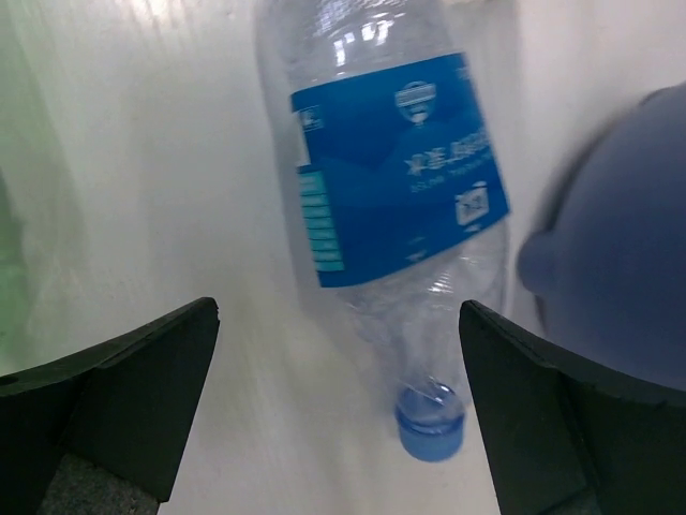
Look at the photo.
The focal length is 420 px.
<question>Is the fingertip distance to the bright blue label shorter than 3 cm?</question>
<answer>no</answer>
